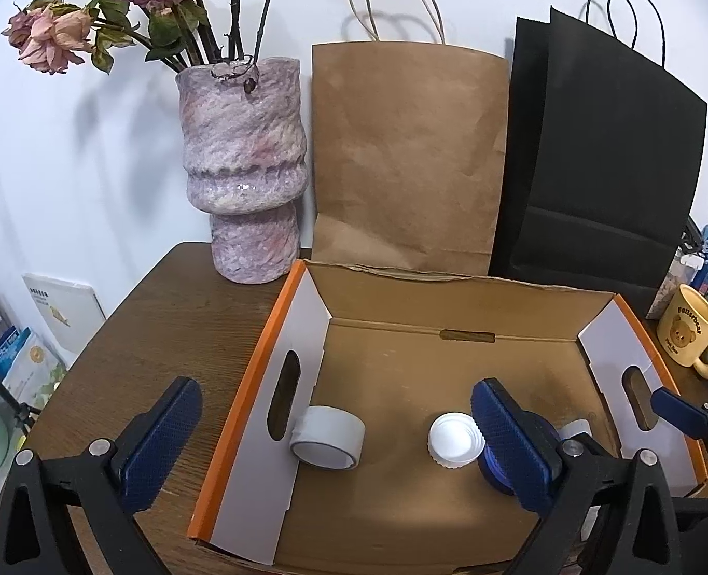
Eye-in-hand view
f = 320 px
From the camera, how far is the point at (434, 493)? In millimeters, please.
173 mm
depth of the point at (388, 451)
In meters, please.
0.200 m
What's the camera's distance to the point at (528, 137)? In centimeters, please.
24.0 cm
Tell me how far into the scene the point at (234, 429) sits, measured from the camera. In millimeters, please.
137 mm
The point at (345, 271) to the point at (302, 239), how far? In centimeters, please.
14.8 cm
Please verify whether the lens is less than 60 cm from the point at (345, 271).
yes
